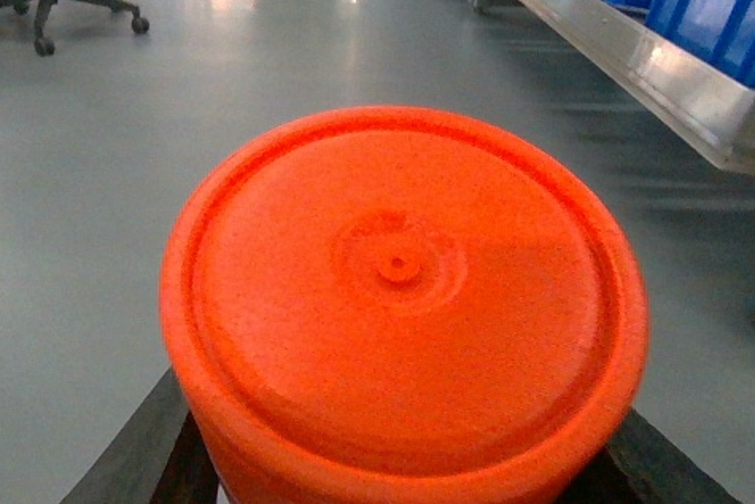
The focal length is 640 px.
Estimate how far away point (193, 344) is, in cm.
6.1
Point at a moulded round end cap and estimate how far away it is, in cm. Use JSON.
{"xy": [401, 326], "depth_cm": 6.3}
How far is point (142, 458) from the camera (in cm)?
7.0
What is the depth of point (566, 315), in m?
0.063
